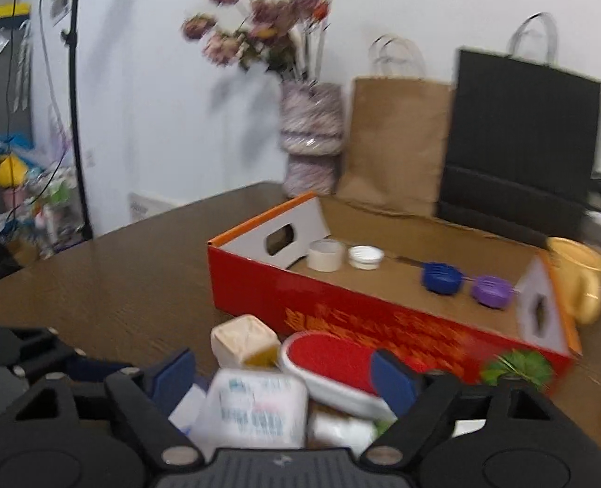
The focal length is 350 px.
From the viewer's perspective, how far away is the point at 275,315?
30.2cm

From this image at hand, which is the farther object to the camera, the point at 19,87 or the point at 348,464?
the point at 19,87

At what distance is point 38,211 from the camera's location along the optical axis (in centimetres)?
147.9

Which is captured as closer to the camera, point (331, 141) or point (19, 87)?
point (331, 141)

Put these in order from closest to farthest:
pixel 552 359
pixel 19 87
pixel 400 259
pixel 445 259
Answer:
pixel 552 359
pixel 445 259
pixel 400 259
pixel 19 87

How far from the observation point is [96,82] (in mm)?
1223

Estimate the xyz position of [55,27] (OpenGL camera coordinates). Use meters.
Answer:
(-1.404, 1.323, -1.369)

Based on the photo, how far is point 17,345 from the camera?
0.154 meters

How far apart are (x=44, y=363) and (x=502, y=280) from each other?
461 mm

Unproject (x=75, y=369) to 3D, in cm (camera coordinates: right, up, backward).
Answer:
(-14.8, -8.0, -18.3)

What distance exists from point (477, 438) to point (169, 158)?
1.171m

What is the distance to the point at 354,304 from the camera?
257mm

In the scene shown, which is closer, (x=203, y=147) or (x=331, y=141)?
(x=331, y=141)

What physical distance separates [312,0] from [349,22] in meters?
0.185

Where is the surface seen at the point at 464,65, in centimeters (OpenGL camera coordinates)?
(25.6, 28.1, -44.8)

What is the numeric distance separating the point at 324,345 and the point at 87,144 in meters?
1.664

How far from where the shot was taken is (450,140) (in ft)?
1.641

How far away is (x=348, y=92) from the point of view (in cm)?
67.6

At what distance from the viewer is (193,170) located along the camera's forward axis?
3.375ft

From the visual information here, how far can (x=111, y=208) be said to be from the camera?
143.9cm

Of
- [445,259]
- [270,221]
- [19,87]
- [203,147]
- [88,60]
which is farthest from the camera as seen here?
[19,87]

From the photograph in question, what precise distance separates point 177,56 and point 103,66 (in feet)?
1.775

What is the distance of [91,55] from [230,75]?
0.930m
